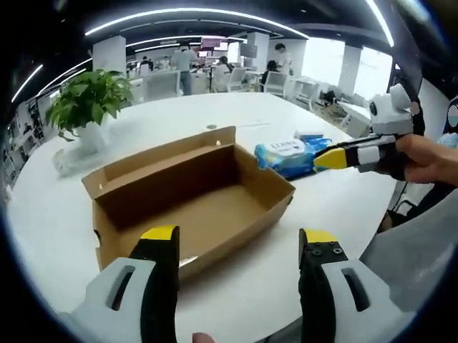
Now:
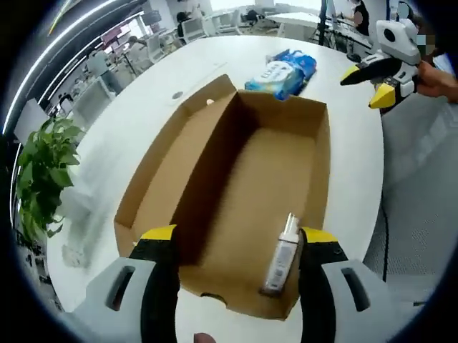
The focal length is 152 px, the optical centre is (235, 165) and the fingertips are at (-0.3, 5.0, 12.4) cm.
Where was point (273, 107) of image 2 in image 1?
[253, 171]
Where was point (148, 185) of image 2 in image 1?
[137, 168]
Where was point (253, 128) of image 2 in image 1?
[234, 182]
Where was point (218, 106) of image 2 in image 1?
[215, 147]
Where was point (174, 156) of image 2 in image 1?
[165, 164]
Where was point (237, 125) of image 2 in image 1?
[223, 172]
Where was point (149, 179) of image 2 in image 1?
[141, 164]
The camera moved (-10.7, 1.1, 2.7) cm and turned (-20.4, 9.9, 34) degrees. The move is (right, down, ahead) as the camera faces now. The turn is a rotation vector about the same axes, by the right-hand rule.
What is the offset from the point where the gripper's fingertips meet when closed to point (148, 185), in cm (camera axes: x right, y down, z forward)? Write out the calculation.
In image 1: (137, 168)
Lens distortion: too large to triangulate
Depth ≈ 26.6 cm
Right of the camera ≈ -17.4 cm
Down from the camera ≈ 3.9 cm
Offset = (right, down, depth) − fingertips = (-17.4, 3.9, 26.6) − (-0.3, 5.0, 12.4) = (-17.1, -1.1, 14.2) cm
Would the fingertips close on that exact spot? no
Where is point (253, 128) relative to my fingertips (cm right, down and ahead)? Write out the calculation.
In image 1: (234, 182)
Lens distortion: small
Corrected for the turn = (234, 182) rotated by (20.4, -9.9, -34) degrees = (202, 136)
Disparity in x = 202 − 253 = -51 px
Pixels from centre = 202 − 235 = -33 px
Depth = (focal length × move right − pixels from centre × move ahead) ÷ disparity = (152 × (-10.7) − (-33) × 2.7) ÷ (-51) = (-1626.4 − (-89.1)) ÷ (-51) = -1537.3 ÷ (-51) = 30.1 cm
Right of the camera ≈ 3.7 cm
Down from the camera ≈ -7.5 cm
Offset = (right, down, depth) − fingertips = (3.7, -7.5, 30.1) − (-0.3, 5.0, 12.4) = (4.0, -12.5, 17.7) cm
Would the fingertips close on that exact spot? no
